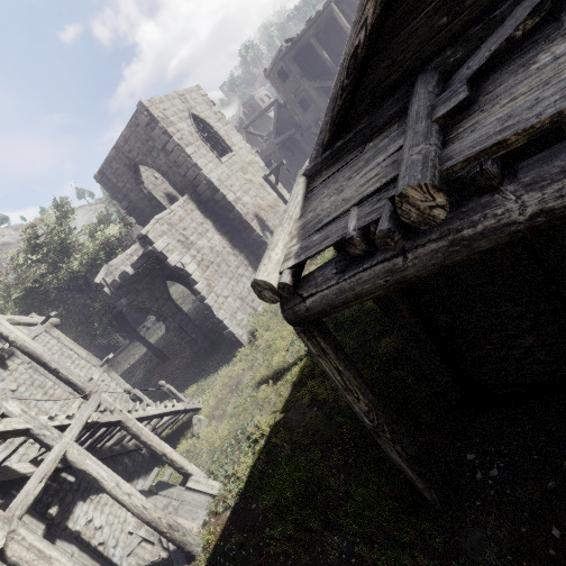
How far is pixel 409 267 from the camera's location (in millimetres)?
3480

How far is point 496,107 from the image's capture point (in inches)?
126

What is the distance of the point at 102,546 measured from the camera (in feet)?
29.9

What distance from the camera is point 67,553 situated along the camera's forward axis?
814 centimetres

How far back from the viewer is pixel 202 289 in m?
16.2

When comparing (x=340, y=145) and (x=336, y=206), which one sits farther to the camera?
(x=340, y=145)

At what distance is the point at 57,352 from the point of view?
44.3ft

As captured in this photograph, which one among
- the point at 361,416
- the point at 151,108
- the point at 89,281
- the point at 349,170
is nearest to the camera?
the point at 349,170

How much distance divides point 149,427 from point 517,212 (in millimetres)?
14381

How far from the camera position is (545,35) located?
11.1ft

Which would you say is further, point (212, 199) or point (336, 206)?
point (212, 199)

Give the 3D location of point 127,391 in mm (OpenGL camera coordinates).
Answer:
(-5267, -3660, -11628)

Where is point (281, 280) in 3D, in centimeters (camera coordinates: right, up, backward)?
(-4, 3, -445)

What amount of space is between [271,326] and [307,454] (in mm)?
8469

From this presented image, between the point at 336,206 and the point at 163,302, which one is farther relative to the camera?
the point at 163,302

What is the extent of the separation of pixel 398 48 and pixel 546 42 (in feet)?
5.37

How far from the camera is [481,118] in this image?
3.29 meters

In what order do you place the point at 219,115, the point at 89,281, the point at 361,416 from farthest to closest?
the point at 219,115
the point at 89,281
the point at 361,416

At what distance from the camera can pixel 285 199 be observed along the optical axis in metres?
19.8

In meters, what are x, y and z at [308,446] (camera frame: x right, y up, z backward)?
(0.62, -4.21, -9.18)

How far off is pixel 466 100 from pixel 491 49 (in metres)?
0.69

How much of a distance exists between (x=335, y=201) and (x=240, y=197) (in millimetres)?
15930

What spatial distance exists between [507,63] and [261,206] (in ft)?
58.0
